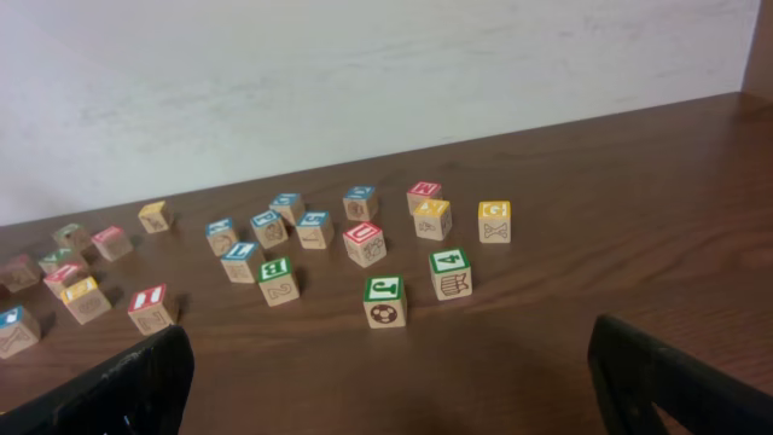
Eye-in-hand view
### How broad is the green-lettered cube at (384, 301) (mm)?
That'd be about 33 millimetres.

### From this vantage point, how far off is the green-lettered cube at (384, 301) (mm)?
Close to 306 millimetres.

